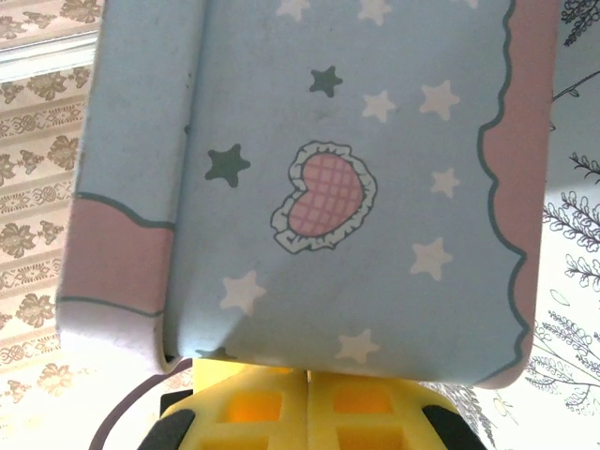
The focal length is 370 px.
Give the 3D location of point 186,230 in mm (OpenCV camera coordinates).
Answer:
(-20, 1, 62)

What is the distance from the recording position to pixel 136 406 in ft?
2.202

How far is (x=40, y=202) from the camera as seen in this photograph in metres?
0.707

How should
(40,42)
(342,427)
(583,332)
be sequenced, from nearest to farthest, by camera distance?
(342,427) → (583,332) → (40,42)

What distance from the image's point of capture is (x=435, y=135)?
0.062m

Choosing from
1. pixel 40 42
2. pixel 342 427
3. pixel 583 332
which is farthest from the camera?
pixel 40 42

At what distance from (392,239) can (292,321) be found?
22 millimetres

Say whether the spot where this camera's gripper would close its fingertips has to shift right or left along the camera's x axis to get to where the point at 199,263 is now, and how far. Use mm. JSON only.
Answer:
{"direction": "left", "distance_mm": 19}

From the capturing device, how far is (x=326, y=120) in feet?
0.206

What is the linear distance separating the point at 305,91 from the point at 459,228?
3.5 centimetres

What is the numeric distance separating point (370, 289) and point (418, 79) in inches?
1.45

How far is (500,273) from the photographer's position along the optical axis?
0.201ft

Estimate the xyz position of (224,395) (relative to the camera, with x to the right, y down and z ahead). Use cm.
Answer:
(-1.5, 3.2, 6.8)

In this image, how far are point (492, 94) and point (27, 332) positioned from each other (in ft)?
2.915

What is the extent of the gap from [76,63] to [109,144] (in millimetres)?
815

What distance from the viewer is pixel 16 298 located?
2.305 feet

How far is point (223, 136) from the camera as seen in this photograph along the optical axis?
0.063 metres

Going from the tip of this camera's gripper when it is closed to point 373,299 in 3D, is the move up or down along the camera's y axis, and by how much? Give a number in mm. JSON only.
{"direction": "up", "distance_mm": 23}

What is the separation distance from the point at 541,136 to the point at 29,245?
86.3 centimetres

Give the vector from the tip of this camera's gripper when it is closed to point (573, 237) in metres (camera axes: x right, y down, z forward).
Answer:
(0.073, -0.032, 0.006)

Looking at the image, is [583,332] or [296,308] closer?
[296,308]

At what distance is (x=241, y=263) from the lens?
0.203 feet

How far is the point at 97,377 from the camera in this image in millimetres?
717

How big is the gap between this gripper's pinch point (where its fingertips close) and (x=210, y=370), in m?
0.046

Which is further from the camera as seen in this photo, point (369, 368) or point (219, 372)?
point (219, 372)

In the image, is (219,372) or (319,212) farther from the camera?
(219,372)

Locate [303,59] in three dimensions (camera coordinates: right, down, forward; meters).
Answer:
(0.000, -0.029, 0.063)
